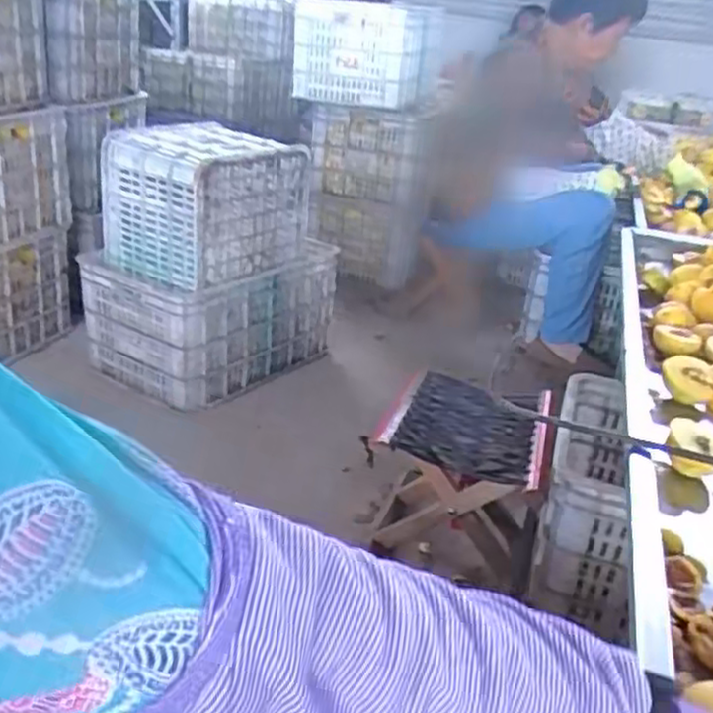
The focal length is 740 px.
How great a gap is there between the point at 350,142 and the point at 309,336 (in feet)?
2.290

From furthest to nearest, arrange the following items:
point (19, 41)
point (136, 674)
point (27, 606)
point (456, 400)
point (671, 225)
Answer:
point (671, 225) → point (19, 41) → point (456, 400) → point (136, 674) → point (27, 606)

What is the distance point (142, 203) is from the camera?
151.9cm

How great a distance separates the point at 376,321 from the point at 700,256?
100.0 cm

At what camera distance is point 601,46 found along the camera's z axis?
1692mm

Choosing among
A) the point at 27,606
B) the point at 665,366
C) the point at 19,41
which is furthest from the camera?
the point at 19,41

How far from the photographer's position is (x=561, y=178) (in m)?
1.828

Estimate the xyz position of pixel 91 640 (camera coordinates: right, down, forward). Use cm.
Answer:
(-7.6, 8.1, 21.2)

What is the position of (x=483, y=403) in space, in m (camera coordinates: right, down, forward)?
(0.208, 0.077, 1.215)

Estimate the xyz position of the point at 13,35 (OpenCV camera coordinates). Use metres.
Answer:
(-0.728, -0.682, 1.575)

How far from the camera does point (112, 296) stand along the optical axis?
5.144ft

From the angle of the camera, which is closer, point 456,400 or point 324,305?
point 456,400

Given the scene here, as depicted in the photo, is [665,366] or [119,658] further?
[665,366]

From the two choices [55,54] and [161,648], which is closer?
[161,648]

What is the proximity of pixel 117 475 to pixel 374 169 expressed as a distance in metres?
2.082

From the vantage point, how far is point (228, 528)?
25.2 centimetres

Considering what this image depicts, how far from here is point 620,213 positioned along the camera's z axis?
2129mm

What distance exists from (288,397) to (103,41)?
1001 millimetres

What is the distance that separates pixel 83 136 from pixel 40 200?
0.231m

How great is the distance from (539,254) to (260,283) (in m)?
0.787

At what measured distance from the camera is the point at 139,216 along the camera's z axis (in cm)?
153.2

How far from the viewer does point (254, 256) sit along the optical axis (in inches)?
62.28

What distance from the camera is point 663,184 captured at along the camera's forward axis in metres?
2.118
